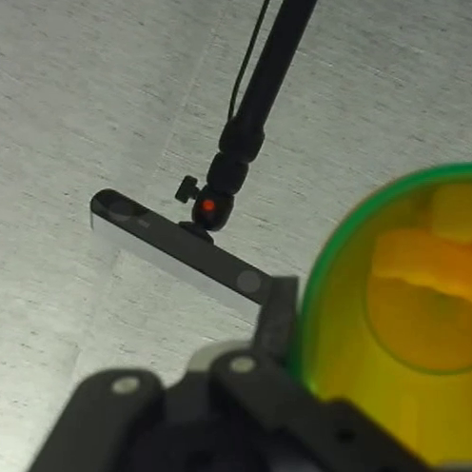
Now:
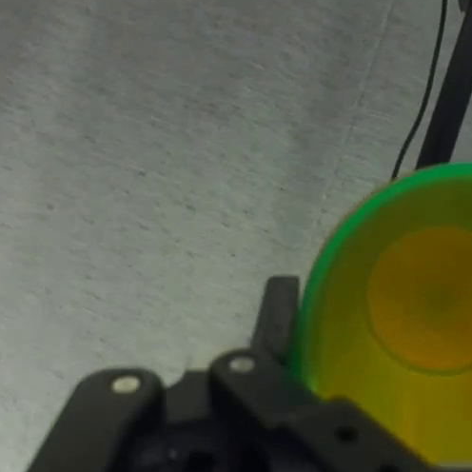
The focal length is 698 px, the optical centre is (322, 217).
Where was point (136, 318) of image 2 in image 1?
[43, 79]
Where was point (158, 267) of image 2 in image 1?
[64, 29]
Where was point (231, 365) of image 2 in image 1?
on the gripper
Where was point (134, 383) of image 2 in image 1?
on the gripper
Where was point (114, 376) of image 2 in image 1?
on the gripper
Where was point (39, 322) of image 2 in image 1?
out of view
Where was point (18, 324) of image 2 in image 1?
out of view
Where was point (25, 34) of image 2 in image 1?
out of view
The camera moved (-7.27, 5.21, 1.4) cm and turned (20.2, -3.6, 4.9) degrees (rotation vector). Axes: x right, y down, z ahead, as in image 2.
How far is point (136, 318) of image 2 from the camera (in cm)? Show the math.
Match in image 1: (43, 79)
Lens distortion: small
With the camera's turn undone = (43, 79) rotated by (-20.2, 3.6, -4.9) degrees = (93, 350)
Shift in x = 93 - 136 = -43 px
Pixels from centre = 93 - 322 = -229 px
Depth = (focal length * move right - pixels from centre * move ahead) / shift = (698 * (-7.27) - (-229) * 1.4) / (-43) = (-5074.46 - (-320.6)) / (-43) = -4753.86 / (-43) = 110.6 cm
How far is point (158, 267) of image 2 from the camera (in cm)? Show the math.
Match in image 1: (64, 29)
Lens distortion: small
With the camera's turn undone = (64, 29) rotated by (-20.2, 3.6, -4.9) degrees = (115, 300)
Shift in x = 115 - 158 = -43 px
Pixels from centre = 115 - 322 = -207 px
Depth = (focal length * move right - pixels from centre * move ahead) / shift = (698 * (-7.27) - (-207) * 1.4) / (-43) = (-5074.46 - (-289.8)) / (-43) = -4784.66 / (-43) = 111.3 cm
